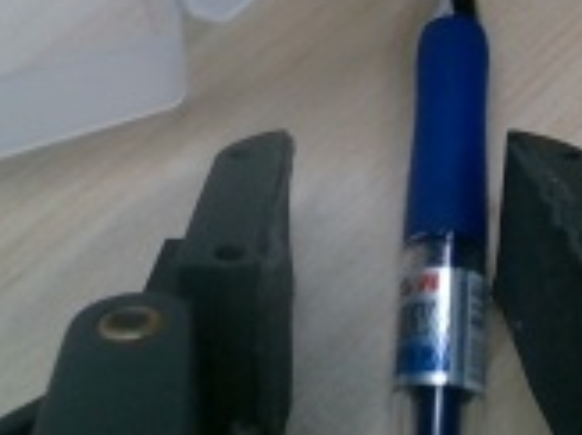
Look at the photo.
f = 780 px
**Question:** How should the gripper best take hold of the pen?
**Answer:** It should close its jaws gently on either side of the soft-looking grip section.

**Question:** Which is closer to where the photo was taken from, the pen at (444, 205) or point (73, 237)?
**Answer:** the pen at (444, 205)

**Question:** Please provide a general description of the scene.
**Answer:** A pen with a blue grip lies on a light, wood-grained surface between the two dark jaws of a gripper. Part of a translucent plastic container is visible in the upper left corner. The image is somewhat blurry.

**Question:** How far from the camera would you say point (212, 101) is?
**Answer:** 126 mm

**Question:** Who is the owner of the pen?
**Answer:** The photo does not show that.

